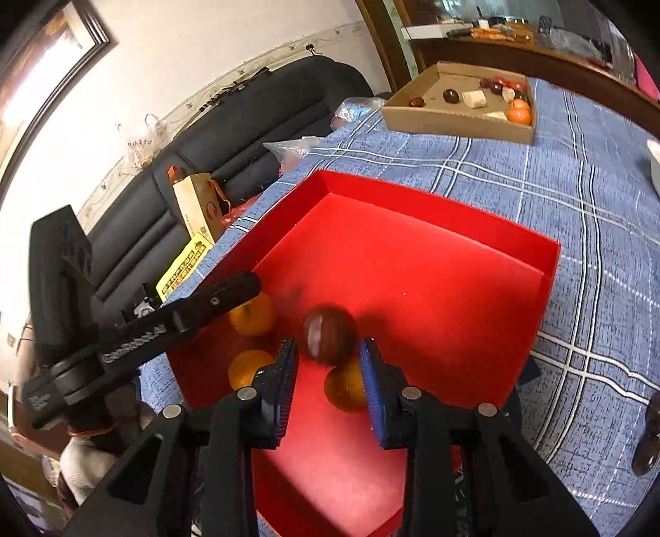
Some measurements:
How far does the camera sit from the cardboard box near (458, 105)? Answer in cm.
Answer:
29.0 centimeters
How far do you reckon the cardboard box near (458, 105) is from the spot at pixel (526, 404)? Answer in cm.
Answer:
40.4 centimeters
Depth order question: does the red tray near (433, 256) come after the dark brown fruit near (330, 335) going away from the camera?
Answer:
yes
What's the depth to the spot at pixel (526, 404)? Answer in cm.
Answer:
9.8 centimeters
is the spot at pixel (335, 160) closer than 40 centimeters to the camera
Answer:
yes
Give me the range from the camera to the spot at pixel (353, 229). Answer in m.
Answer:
0.221 meters
